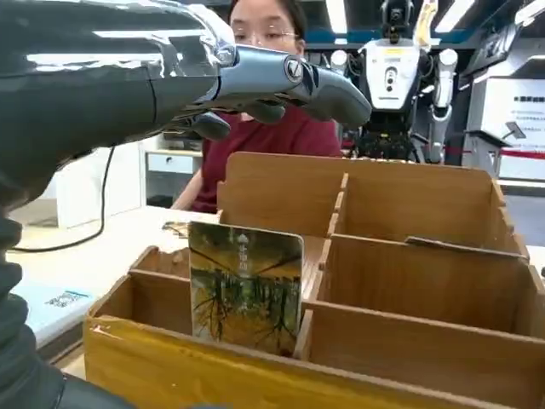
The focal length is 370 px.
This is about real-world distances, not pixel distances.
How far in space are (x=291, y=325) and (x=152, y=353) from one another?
2.38 inches

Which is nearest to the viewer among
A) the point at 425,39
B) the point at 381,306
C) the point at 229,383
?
the point at 229,383

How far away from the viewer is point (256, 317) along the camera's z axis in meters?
0.165

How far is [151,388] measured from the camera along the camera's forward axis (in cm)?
15.7

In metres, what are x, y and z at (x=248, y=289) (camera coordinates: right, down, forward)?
(-0.011, 0.038, 0.162)

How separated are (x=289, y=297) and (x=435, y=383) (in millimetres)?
71

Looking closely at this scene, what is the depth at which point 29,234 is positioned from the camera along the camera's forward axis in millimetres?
497

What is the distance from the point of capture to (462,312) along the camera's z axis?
185mm

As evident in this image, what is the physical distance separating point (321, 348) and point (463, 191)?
0.497 feet

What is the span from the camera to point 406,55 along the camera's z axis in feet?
6.046

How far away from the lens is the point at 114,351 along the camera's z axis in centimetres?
15.9

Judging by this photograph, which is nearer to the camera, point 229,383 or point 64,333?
point 229,383

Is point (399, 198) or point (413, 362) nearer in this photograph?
point (413, 362)

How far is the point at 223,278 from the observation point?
0.536 ft

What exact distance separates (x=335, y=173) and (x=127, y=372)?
18.1 cm

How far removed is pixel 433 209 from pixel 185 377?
0.191 m

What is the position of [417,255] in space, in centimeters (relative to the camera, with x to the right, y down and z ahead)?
(7.4, 2.6, 18.6)

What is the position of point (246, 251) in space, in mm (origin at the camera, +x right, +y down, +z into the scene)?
(-11, 20, 156)

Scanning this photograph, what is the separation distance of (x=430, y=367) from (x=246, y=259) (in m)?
0.089

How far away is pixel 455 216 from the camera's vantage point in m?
0.247

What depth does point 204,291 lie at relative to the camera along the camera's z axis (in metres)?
0.168

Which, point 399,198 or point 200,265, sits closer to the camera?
point 200,265

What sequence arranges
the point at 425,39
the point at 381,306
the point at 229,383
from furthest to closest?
the point at 425,39
the point at 381,306
the point at 229,383
